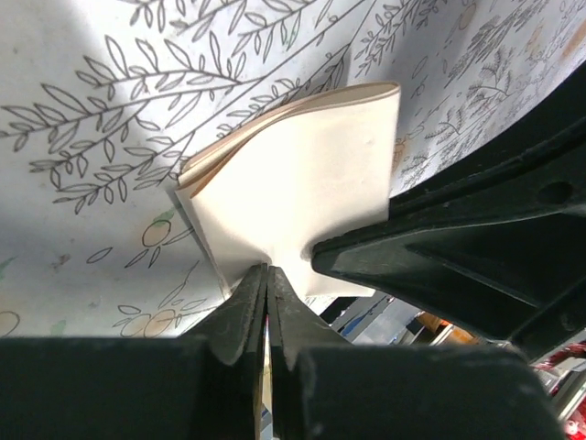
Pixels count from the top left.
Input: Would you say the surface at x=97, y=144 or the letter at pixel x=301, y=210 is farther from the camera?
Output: the letter at pixel x=301, y=210
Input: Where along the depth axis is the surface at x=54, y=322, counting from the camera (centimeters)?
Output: 9.0 cm
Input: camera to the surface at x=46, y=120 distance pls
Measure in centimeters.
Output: 6.1 cm
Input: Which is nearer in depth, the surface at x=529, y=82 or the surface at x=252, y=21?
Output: the surface at x=252, y=21
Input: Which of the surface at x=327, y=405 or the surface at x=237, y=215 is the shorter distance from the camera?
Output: the surface at x=327, y=405
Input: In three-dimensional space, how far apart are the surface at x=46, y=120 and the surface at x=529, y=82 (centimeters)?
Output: 29.5 cm
